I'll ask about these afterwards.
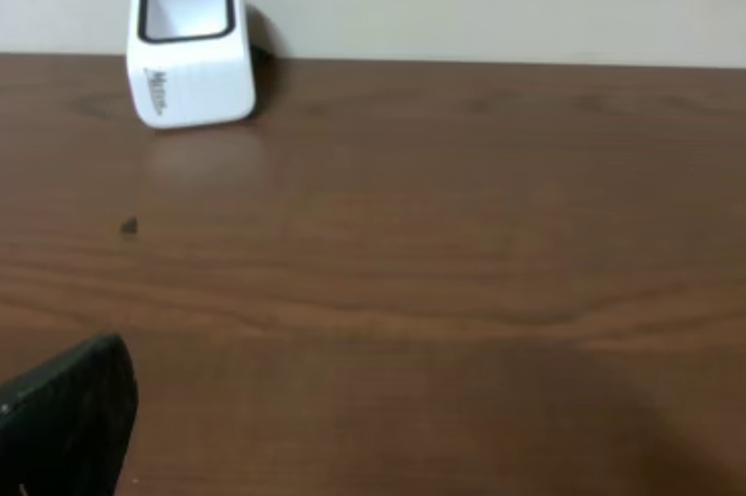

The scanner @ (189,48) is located 440 mm from the end effector's fingertips.
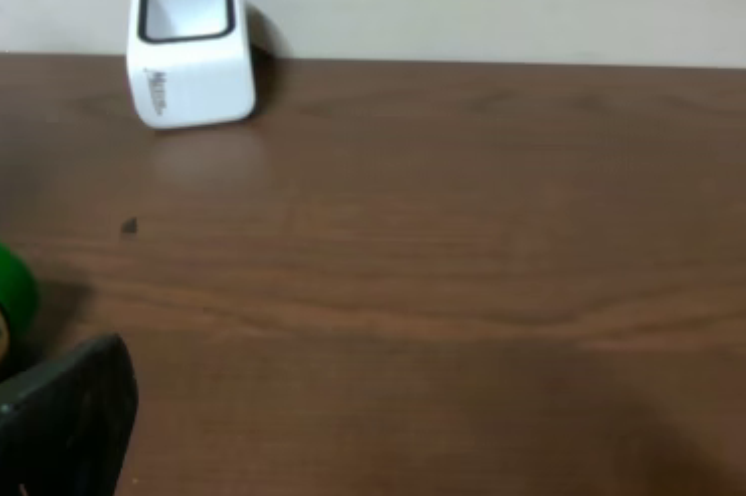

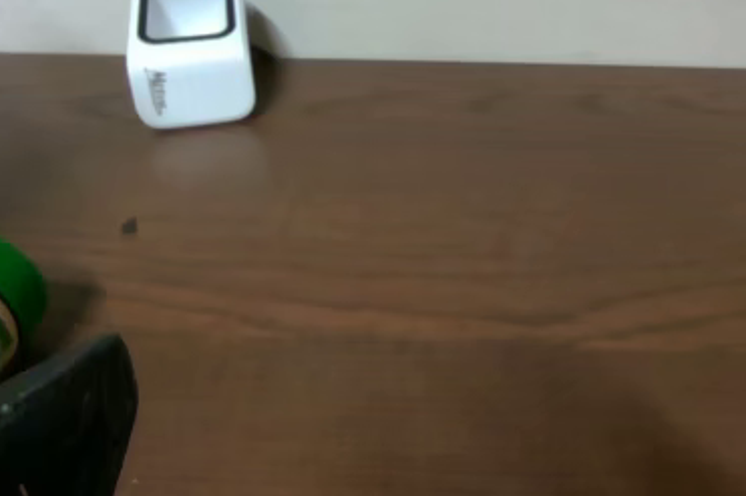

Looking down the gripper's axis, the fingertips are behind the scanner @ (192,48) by 390 mm.
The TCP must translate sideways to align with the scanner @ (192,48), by 195 mm to the left.
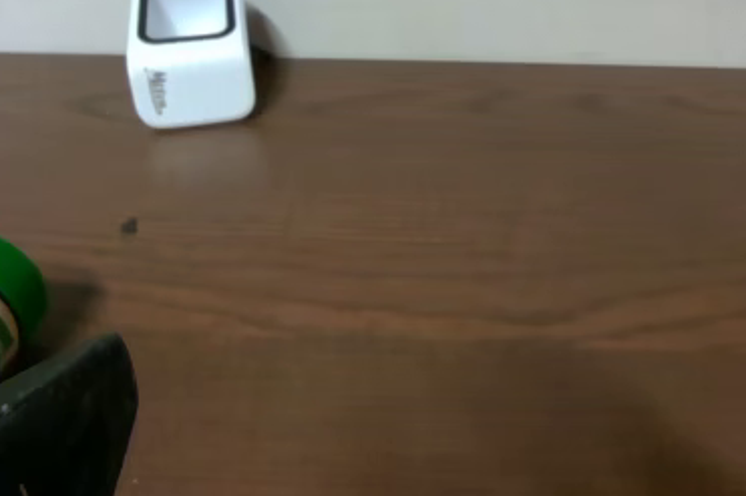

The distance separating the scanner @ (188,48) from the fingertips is 441 mm.
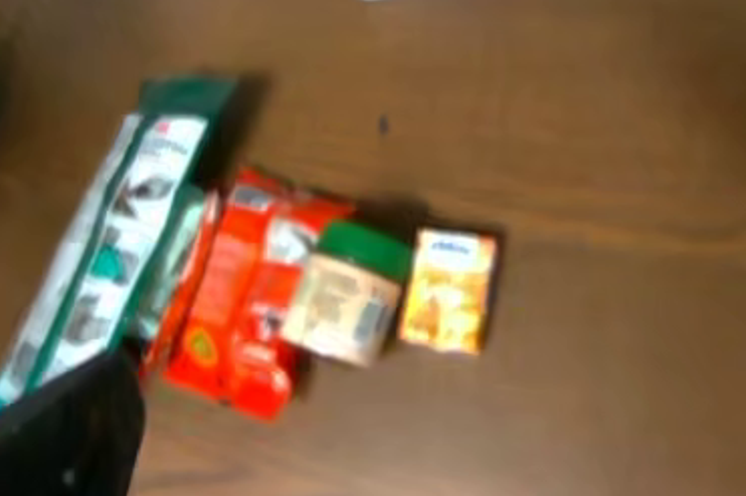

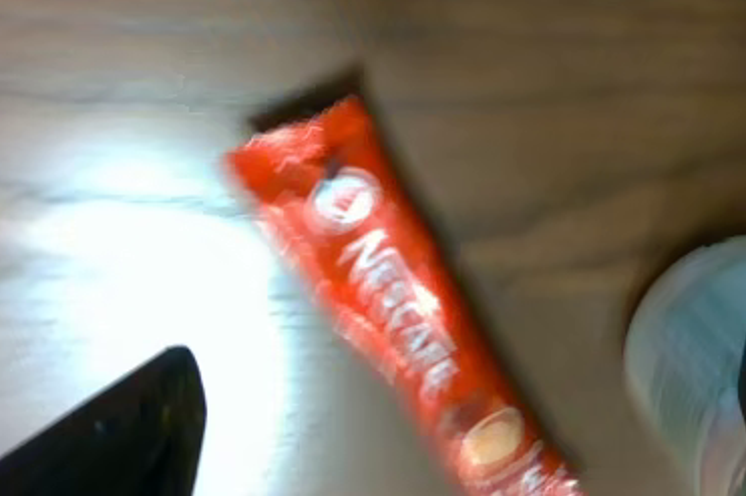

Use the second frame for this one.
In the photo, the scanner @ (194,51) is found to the left of the gripper.
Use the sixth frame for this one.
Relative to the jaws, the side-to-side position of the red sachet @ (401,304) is 14 mm to the left.
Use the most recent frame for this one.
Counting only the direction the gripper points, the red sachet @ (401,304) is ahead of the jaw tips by 65 mm.
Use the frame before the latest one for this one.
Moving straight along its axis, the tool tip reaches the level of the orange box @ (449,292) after 282 mm.
